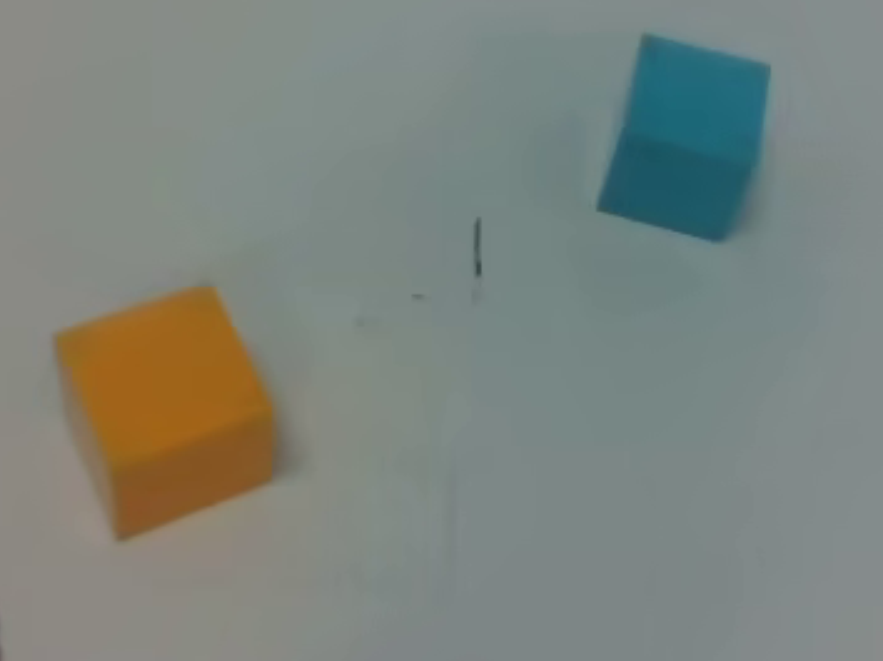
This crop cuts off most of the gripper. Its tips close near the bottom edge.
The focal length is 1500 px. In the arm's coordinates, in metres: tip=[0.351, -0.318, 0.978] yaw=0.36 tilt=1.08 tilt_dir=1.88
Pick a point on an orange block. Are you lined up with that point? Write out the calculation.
Orange block: at (165, 405)
Going straight down, the gripper lands: below the image
Gap right in the image ≈ -0.058 m
Gap up in the image ≈ 0.148 m
Image right, in the arm's axes = (cos(yaw), sin(yaw)) = (cos(0.36), sin(0.36)) = (0.936, 0.352)
Image up, in the arm's axes = (-sin(yaw), cos(yaw)) = (-0.352, 0.936)
Move = gap right * image right + gap up * image up = -0.058 * (0.936, 0.352) + 0.148 * (-0.352, 0.936) = (-0.106, 0.118) m
Goal = tip + move = (0.351, -0.318) + (-0.106, 0.118) = (0.245, -0.200) m
Length of the move = sqrt((-0.106)^2 + 0.118^2) = 0.159 m
Lined up (within 0.02 m)? 0.159 >= 0.02, so no
